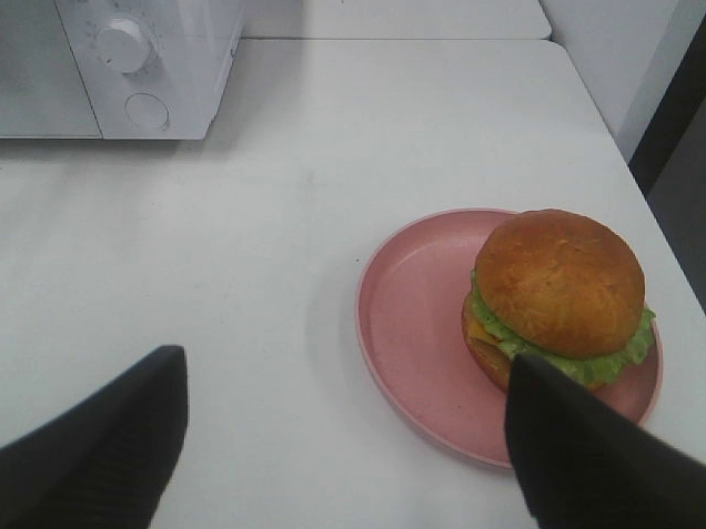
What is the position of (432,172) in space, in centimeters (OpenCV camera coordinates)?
(7.5, -8.8, 52.4)

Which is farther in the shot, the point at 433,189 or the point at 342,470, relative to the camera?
the point at 433,189

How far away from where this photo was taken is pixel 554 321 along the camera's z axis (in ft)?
1.066

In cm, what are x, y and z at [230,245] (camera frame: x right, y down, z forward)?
(-10.2, -1.6, 46.2)

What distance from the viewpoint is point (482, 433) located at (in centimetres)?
35.7

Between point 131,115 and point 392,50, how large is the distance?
1.082 ft

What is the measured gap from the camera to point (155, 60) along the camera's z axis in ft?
1.414

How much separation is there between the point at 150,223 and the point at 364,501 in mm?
288

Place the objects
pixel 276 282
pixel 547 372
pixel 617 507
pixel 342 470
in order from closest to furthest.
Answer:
pixel 617 507 < pixel 547 372 < pixel 342 470 < pixel 276 282

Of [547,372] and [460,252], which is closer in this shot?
[547,372]

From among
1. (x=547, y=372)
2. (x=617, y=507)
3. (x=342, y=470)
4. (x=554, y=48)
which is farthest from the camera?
(x=554, y=48)

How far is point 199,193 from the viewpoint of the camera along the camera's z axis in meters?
0.500

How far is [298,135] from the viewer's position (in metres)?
0.555

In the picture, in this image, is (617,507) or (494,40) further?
(494,40)

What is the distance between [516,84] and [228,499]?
51.1 centimetres

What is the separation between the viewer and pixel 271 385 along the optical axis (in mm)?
381

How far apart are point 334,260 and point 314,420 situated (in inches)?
5.42

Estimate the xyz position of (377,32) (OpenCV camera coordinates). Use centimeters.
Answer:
(3.1, -28.9, 68.4)

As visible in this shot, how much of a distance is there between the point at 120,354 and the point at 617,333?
1.067 ft

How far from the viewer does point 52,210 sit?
0.486 m

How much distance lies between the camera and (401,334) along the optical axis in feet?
1.322

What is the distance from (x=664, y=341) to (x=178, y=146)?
45.1 centimetres

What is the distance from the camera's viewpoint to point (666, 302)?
43.2 centimetres
